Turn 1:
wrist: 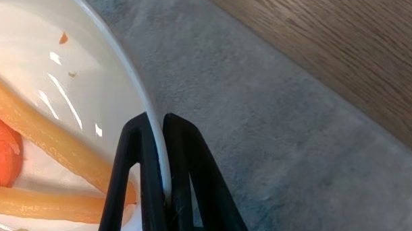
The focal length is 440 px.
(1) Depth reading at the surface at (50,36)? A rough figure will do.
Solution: 13 cm from the camera.
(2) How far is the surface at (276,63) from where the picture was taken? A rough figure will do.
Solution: About 74 cm from the camera.
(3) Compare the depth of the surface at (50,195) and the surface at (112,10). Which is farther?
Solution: The surface at (112,10).
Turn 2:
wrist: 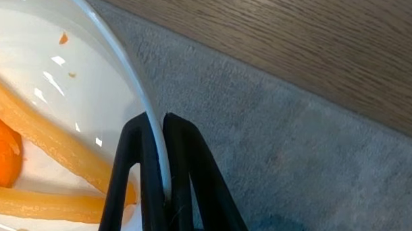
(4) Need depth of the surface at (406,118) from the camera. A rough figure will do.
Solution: It's about 75 cm away.
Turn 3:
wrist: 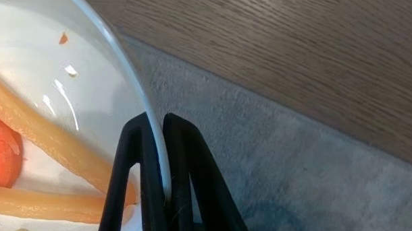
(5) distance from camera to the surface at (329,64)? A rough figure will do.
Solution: It's about 73 cm away.
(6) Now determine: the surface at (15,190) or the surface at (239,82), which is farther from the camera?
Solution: The surface at (239,82), by depth.
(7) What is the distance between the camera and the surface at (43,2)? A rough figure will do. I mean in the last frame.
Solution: Around 13 cm.
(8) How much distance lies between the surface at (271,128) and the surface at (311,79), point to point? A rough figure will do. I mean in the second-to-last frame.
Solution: It comes to 10 cm.
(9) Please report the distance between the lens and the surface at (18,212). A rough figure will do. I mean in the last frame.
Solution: Somewhere near 13 cm.
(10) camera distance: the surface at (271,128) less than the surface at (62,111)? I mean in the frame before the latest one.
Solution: nope
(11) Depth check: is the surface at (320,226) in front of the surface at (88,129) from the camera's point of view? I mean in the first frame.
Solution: nope
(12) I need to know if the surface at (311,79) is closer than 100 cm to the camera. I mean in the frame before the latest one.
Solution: yep
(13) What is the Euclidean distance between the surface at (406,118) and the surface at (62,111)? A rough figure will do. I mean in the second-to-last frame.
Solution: Estimated: 71 cm.
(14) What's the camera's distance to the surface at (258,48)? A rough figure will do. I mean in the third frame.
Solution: Somewhere near 73 cm.
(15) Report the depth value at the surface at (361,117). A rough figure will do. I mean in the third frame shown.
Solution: Its depth is about 75 cm.
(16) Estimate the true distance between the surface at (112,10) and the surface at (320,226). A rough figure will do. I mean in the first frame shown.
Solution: Looks like 51 cm.
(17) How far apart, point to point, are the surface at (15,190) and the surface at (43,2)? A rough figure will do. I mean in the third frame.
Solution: About 6 cm.
